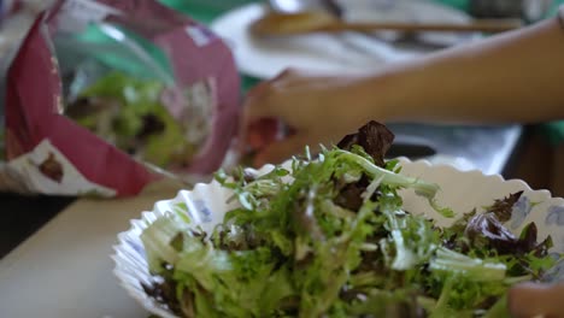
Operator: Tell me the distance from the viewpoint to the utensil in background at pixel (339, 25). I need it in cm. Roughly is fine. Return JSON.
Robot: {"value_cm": 133}
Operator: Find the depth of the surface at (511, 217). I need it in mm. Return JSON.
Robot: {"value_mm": 879}
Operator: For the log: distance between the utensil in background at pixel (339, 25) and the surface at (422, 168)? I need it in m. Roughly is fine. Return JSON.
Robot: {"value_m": 0.43}
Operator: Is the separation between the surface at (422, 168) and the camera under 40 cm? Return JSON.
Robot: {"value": false}
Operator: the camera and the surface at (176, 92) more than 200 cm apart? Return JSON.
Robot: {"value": false}
